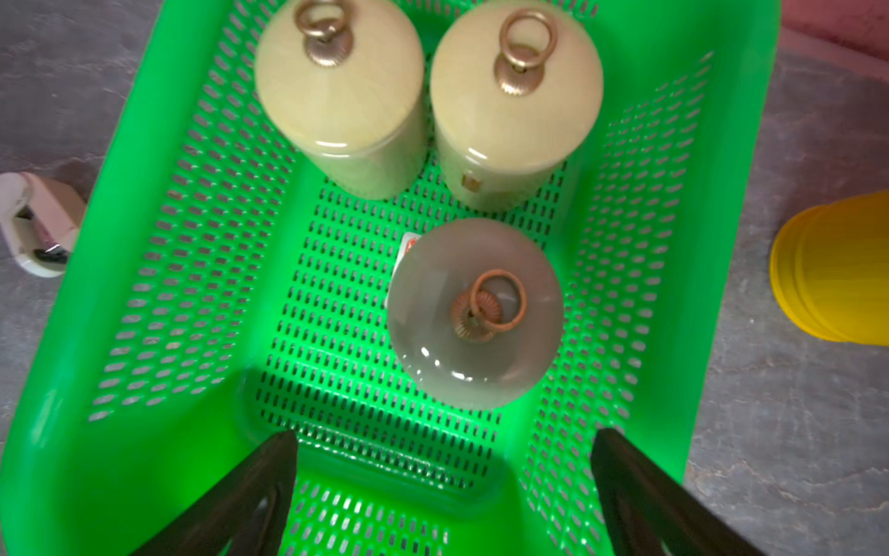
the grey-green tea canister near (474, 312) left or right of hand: Right.
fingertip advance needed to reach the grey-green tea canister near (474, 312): 4.8 cm.
